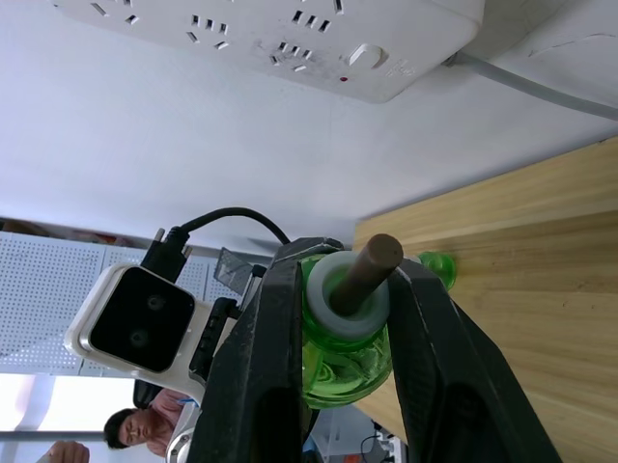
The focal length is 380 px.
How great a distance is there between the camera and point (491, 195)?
0.38 metres

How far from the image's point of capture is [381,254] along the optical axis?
0.231 feet

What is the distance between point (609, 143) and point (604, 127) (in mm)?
27

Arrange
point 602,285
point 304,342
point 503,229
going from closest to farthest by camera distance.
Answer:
point 304,342
point 602,285
point 503,229

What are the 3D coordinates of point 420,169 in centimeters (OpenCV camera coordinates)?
(12.5, -6.8, 42.6)

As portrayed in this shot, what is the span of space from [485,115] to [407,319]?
26.7cm

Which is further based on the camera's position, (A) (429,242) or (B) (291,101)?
(A) (429,242)

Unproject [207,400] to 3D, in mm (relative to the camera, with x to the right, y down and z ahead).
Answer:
(-17, 28, 61)

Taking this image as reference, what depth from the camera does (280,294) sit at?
0.253 ft

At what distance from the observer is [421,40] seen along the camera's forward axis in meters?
0.16

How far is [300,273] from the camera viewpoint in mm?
89

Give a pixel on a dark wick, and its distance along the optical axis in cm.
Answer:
(370,272), 7.3 cm

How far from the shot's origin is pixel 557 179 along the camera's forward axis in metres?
0.31

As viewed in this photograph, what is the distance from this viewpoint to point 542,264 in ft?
1.02

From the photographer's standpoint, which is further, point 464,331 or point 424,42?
point 424,42

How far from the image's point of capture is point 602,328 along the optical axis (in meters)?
0.26

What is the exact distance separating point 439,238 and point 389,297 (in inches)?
15.18

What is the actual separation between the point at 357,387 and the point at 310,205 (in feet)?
1.94
